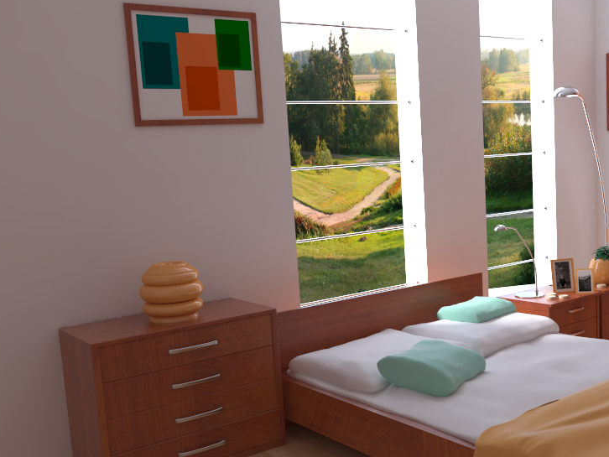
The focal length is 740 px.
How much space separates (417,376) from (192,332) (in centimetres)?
92

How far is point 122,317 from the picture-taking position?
10.7 ft

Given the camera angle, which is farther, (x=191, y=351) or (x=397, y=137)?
(x=397, y=137)

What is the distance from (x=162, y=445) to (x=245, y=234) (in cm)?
110

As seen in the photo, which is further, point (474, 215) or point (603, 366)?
point (474, 215)

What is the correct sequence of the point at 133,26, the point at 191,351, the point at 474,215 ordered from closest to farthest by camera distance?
1. the point at 191,351
2. the point at 133,26
3. the point at 474,215

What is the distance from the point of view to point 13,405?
3.03 m

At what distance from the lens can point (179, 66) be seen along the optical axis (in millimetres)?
3386

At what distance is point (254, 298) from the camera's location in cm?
365

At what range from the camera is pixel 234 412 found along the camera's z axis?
10.3 feet

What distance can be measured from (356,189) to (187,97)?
3.19 metres

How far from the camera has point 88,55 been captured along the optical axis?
316cm

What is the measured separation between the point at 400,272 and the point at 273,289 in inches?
122

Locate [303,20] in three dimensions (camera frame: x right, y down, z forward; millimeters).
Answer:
(-7, -1695, 6162)

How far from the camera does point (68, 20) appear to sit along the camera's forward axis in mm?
3113

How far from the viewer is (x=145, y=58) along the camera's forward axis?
3.29 m

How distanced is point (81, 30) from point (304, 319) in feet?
5.21

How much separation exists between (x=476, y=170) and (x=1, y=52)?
2703 millimetres

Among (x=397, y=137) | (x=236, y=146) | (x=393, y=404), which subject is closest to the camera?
(x=393, y=404)

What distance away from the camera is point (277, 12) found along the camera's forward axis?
3663 mm

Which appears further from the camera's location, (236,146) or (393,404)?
(236,146)

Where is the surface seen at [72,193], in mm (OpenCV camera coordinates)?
(-961, -144, 3142)

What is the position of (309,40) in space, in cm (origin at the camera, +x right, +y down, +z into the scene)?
(5, -154, 620)
